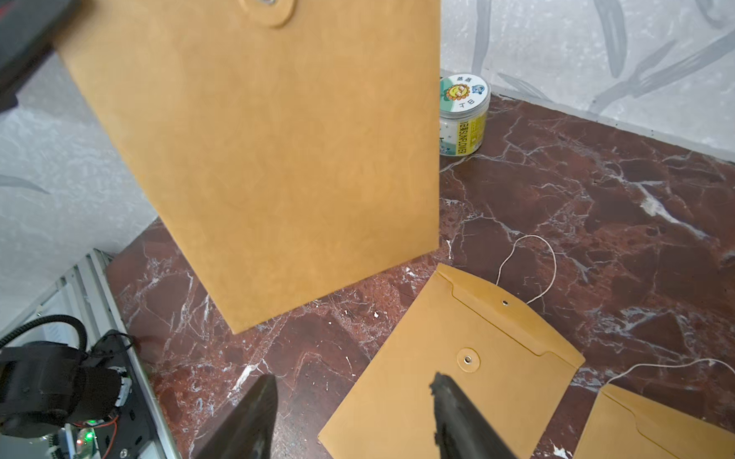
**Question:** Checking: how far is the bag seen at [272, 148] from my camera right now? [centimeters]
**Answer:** 14.5

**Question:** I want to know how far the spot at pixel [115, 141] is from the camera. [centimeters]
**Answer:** 11.9

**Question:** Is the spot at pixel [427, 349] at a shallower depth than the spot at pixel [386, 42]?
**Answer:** No.

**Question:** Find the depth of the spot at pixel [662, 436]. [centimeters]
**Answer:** 27.2

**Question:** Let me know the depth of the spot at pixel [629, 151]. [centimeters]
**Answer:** 40.7

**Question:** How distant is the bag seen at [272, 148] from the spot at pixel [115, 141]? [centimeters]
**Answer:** 6.8

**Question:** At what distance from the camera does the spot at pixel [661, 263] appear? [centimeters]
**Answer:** 33.8

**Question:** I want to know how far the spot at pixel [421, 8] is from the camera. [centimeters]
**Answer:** 14.1

